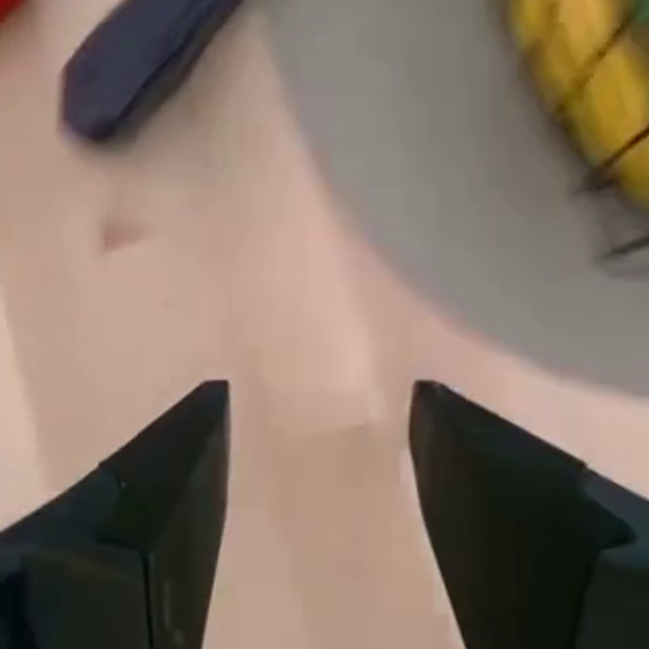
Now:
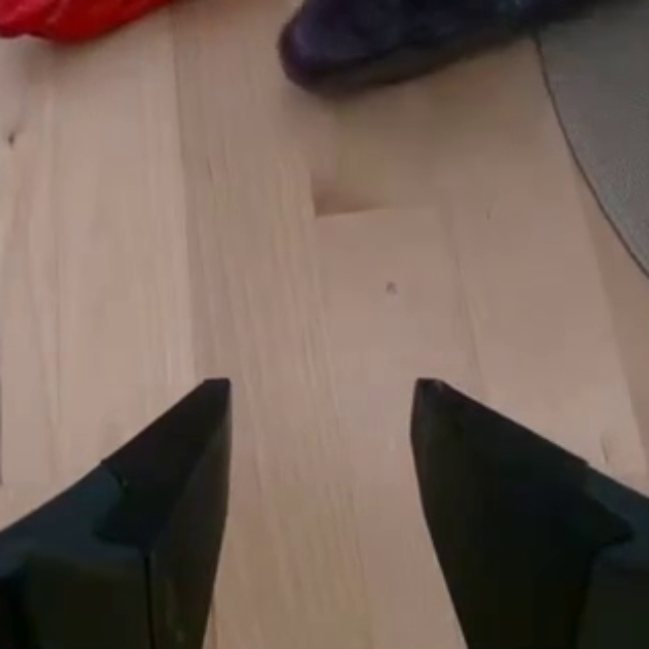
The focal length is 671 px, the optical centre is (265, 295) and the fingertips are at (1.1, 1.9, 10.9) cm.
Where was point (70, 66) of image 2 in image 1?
out of view
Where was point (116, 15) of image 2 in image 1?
out of view
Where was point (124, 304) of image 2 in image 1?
out of view
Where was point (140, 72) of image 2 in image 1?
out of view
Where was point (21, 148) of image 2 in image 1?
out of view
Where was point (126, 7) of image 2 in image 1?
out of view
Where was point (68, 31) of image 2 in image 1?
out of view
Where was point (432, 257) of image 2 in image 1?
[202, 269]
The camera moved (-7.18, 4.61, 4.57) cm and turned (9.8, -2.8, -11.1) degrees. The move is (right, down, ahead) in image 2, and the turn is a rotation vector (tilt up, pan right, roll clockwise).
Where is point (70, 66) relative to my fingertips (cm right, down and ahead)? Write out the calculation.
Match in image 1: out of view, so can't triangulate
Depth: about 26.2 cm
Right of the camera = (x - centre x) * depth / focal length = (70 - 265) * 26.2 / 671 = -7.6 cm
Down from the camera = (y - centre y) * depth / focal length = (66 - 295) * 26.2 / 671 = -8.9 cm
From the fingertips = (right, down, depth) - fingertips = (-7.6, -8.9, 26.2) - (1.1, 1.9, 10.9) = (-8.7, -10.8, 15.3) cm
If I closed now, would that point be between the fingertips? no
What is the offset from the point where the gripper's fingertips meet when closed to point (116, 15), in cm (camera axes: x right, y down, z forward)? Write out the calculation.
Match in image 1: out of view, so can't triangulate
Depth: about 25.7 cm
Right of the camera = (x - centre x) * depth / focal length = (116 - 265) * 25.7 / 671 = -5.7 cm
Down from the camera = (y - centre y) * depth / focal length = (15 - 295) * 25.7 / 671 = -10.7 cm
From the fingertips = (right, down, depth) - fingertips = (-5.7, -10.7, 25.7) - (1.1, 1.9, 10.9) = (-6.8, -12.6, 14.8) cm
If I closed now, would that point be between the fingertips? no
